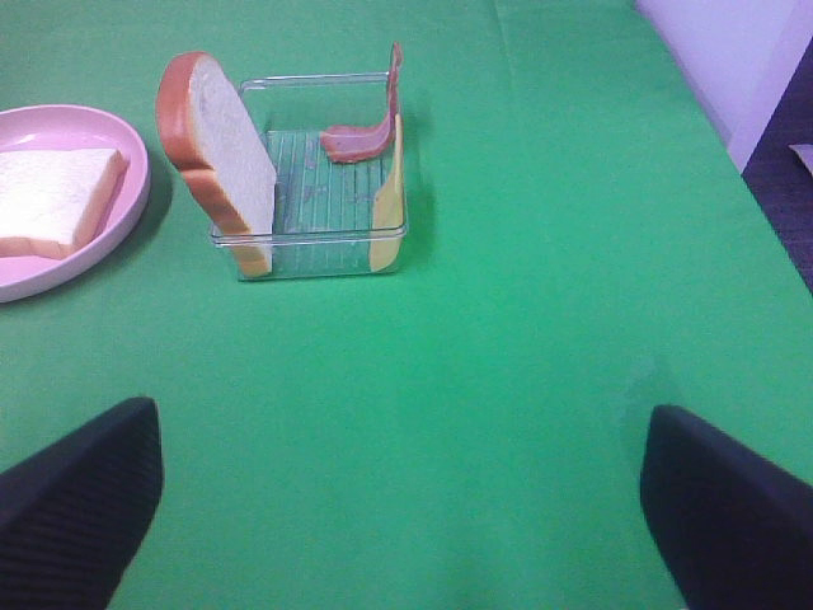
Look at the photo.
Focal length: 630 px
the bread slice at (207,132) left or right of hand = left
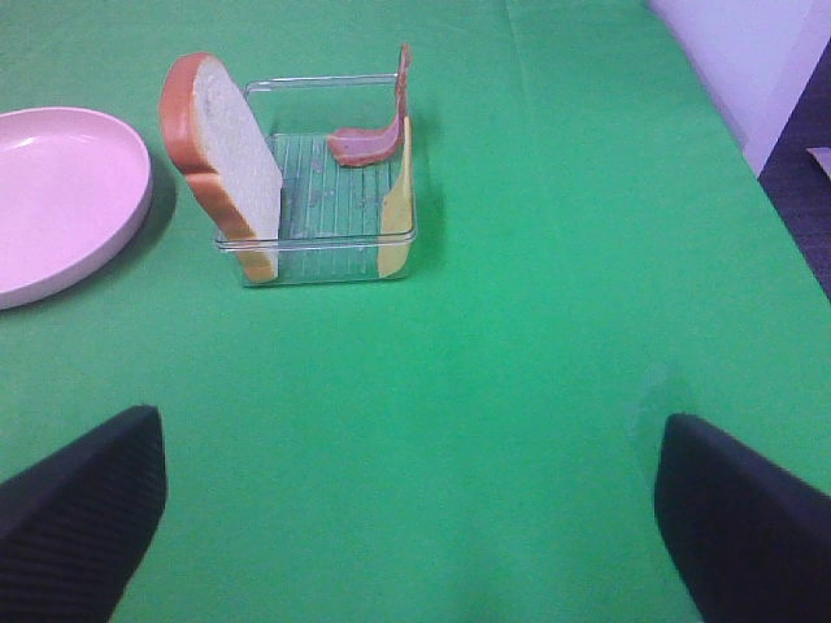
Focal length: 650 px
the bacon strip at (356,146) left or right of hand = left
